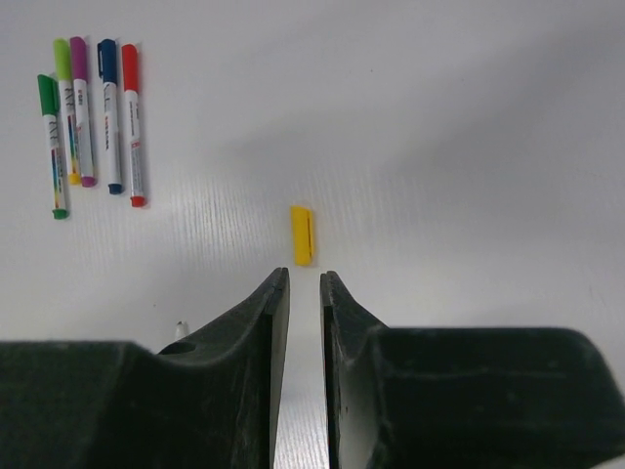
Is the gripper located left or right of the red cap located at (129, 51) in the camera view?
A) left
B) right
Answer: B)
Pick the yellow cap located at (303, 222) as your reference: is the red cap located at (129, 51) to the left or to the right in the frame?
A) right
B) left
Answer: B)
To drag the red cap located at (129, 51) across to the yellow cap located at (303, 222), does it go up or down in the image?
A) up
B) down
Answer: B)
